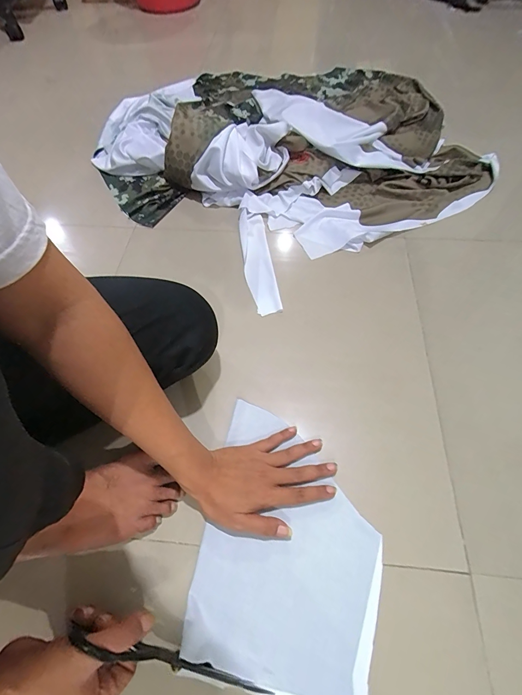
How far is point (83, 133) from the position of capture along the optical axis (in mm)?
1558

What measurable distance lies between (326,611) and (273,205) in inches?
29.16

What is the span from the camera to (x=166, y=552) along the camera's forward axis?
42.2cm

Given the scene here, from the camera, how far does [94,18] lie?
4.909ft

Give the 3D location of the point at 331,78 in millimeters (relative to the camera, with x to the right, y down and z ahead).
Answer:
(220, -838, 1020)

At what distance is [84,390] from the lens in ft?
1.072

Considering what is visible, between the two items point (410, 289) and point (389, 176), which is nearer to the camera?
point (410, 289)

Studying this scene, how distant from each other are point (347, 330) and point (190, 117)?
625mm

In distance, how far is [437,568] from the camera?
0.398 m

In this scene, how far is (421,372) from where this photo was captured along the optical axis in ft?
1.686

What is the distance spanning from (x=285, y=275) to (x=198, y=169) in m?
0.329

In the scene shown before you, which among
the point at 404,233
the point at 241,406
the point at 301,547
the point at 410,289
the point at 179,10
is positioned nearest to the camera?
the point at 301,547

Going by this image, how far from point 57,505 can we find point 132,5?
2024 mm

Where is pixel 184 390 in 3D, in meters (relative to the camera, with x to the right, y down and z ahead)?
(-0.126, 0.071, 0.538)

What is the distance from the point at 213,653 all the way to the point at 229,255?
632 millimetres

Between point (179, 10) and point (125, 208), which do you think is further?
point (179, 10)

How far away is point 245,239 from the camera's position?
2.310ft

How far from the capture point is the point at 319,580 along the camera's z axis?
0.398 m

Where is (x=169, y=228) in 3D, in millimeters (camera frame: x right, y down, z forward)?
(-210, -272, 752)

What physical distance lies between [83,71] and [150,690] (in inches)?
83.93

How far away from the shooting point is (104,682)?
327mm

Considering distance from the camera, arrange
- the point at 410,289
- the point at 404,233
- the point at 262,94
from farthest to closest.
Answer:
1. the point at 262,94
2. the point at 404,233
3. the point at 410,289
